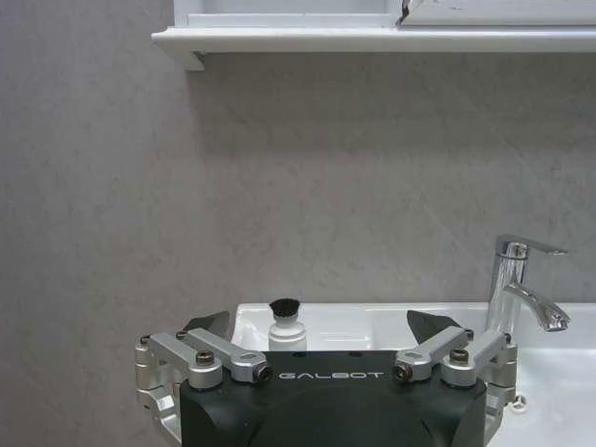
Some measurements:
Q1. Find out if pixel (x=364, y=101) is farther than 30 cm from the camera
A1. yes

